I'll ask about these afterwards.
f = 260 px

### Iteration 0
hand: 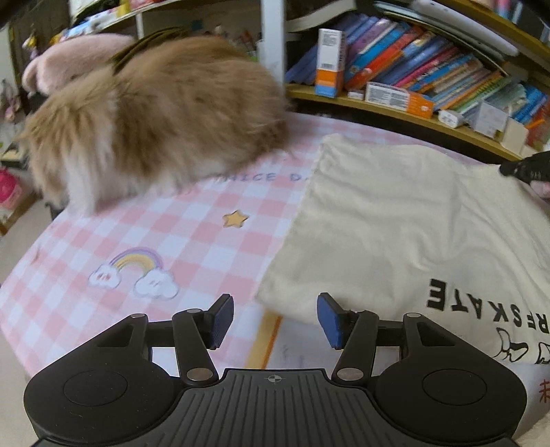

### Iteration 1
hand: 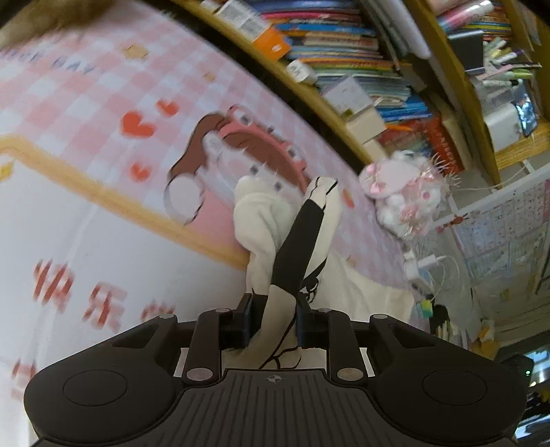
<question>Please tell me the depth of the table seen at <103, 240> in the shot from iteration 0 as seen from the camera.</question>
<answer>The z-distance from the camera to the table seen at <103, 240> in the shot from iteration 0 is 9.5 inches.</answer>
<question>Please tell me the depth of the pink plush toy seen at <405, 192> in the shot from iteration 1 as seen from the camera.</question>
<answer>The scene depth at the pink plush toy seen at <405, 192> in the shot from iteration 1 is 18.6 inches.</answer>
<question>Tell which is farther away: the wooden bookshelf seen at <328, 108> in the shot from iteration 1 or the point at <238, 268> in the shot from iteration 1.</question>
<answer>Comparing the point at <238, 268> in the shot from iteration 1 and the wooden bookshelf seen at <328, 108> in the shot from iteration 1, the more distant object is the wooden bookshelf seen at <328, 108> in the shot from iteration 1.</answer>
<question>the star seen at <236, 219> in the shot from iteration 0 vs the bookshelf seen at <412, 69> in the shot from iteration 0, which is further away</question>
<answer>Depth comparison of the star seen at <236, 219> in the shot from iteration 0 and the bookshelf seen at <412, 69> in the shot from iteration 0: the farther is the bookshelf.</answer>
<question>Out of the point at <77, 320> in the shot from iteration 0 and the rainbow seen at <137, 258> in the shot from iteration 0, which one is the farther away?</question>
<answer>Between the point at <77, 320> in the shot from iteration 0 and the rainbow seen at <137, 258> in the shot from iteration 0, the one lying at greater depth is the rainbow seen at <137, 258> in the shot from iteration 0.</answer>
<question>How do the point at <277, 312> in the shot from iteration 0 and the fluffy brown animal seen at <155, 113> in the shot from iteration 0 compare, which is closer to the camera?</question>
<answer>Of the point at <277, 312> in the shot from iteration 0 and the fluffy brown animal seen at <155, 113> in the shot from iteration 0, the one in front from the camera's view is the point at <277, 312> in the shot from iteration 0.</answer>
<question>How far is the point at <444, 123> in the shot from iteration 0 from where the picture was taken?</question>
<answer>The point at <444, 123> in the shot from iteration 0 is at a depth of 16.3 inches.</answer>
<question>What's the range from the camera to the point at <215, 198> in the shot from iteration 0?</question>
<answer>The point at <215, 198> in the shot from iteration 0 lies at roughly 11.3 inches from the camera.</answer>
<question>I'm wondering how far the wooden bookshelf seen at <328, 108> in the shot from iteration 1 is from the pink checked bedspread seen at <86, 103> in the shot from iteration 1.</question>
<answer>The vector from the pink checked bedspread seen at <86, 103> in the shot from iteration 1 to the wooden bookshelf seen at <328, 108> in the shot from iteration 1 has a length of 17.1 inches.</answer>
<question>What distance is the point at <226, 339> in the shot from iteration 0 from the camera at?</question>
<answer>In camera coordinates, the point at <226, 339> in the shot from iteration 0 has a depth of 6.9 inches.</answer>
